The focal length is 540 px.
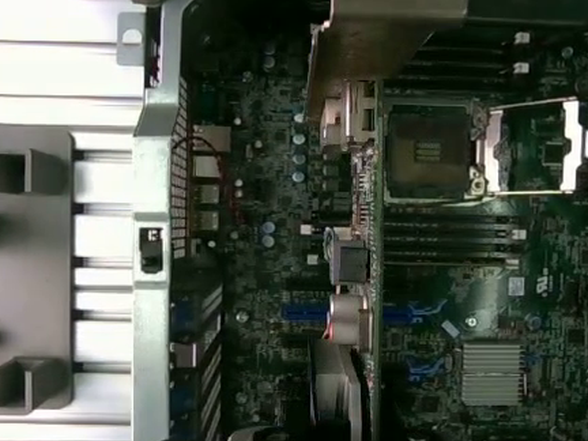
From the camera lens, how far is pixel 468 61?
1.246 ft

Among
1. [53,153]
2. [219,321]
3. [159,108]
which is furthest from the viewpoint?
[53,153]

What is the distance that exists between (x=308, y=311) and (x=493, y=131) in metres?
0.18

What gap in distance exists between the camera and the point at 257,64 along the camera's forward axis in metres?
0.38

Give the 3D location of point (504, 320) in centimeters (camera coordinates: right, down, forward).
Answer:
(15.2, 7.2, 38.1)

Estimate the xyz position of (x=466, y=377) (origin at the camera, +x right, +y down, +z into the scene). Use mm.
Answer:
(123, 113, 376)

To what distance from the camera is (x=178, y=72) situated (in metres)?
0.25

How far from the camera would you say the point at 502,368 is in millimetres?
376

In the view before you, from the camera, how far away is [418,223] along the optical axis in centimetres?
38.0

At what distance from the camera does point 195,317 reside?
0.27m

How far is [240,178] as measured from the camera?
381 millimetres

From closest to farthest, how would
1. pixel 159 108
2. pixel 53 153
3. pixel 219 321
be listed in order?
pixel 159 108 → pixel 219 321 → pixel 53 153

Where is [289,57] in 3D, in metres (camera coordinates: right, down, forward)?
(-0.003, -0.114, 0.381)

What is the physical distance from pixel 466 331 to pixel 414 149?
0.14 m

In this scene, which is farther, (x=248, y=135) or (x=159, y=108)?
(x=248, y=135)

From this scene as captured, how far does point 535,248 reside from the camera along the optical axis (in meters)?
0.38

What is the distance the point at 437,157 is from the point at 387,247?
73 millimetres

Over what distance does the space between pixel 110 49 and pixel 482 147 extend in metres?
0.28

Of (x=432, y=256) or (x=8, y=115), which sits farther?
(x=8, y=115)

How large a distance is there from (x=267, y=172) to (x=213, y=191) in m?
0.04

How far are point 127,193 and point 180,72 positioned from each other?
174mm

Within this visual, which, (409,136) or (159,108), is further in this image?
(409,136)

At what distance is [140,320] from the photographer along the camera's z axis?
233 mm
